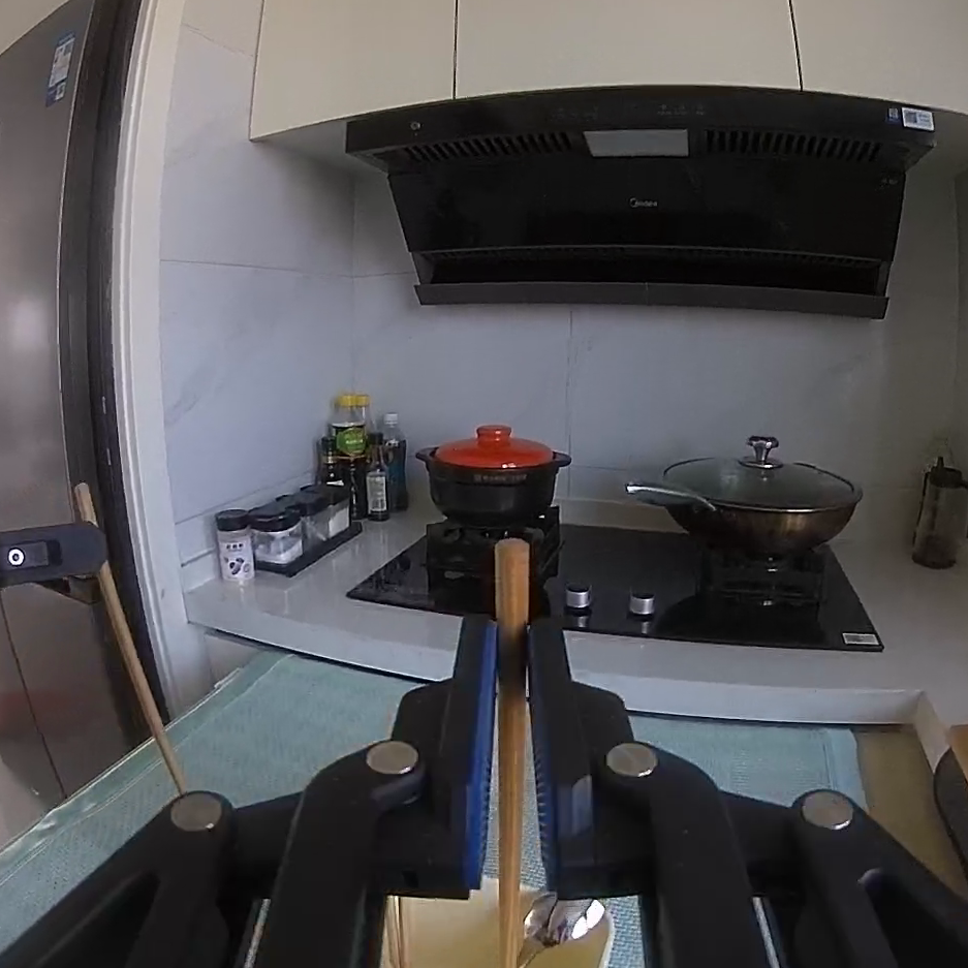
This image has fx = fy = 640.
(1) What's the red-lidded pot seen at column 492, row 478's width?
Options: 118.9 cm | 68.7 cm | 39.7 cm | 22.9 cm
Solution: 22.9 cm
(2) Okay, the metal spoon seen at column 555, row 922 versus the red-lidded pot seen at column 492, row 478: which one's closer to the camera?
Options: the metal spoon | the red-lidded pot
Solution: the metal spoon
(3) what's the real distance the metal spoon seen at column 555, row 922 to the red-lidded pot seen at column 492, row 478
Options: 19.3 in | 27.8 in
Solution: 27.8 in
